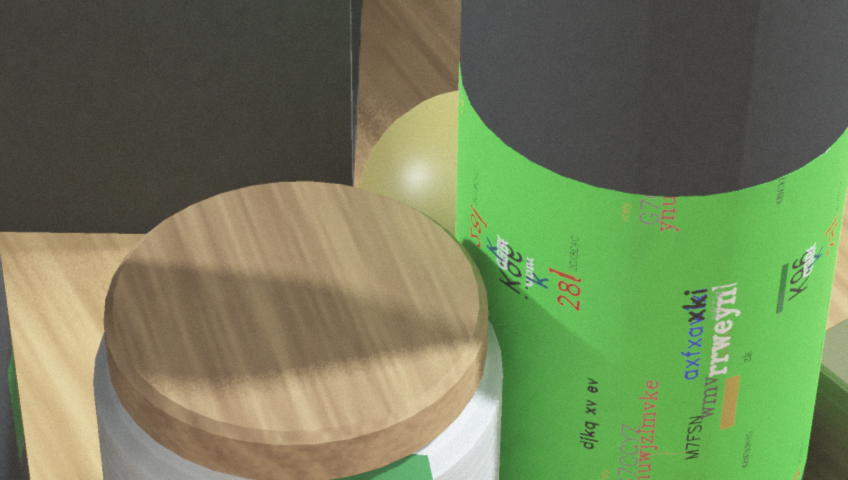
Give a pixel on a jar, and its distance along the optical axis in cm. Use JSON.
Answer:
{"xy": [298, 345], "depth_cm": 55.0}

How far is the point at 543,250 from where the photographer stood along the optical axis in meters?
0.563

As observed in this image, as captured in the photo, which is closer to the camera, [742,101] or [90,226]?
[742,101]

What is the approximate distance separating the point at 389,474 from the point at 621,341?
0.062 m

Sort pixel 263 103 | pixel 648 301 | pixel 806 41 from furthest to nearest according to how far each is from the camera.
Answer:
pixel 263 103 > pixel 648 301 > pixel 806 41

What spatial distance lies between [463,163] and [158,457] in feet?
0.313

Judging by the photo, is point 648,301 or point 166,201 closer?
point 648,301

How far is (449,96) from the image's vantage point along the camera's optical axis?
2.344 feet

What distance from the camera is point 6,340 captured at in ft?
1.786

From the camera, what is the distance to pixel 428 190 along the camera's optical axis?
27.33 inches

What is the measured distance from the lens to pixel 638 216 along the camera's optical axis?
546mm

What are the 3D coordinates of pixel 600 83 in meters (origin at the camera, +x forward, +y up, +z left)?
(0.526, 0.031, -0.035)

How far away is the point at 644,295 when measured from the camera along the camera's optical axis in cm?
56.1

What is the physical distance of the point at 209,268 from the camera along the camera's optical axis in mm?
567

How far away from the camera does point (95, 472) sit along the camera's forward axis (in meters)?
0.695

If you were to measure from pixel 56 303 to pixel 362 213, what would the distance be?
18.7cm

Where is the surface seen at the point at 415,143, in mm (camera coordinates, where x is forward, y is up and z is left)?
(702, 26, 2)

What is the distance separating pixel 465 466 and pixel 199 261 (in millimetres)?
73
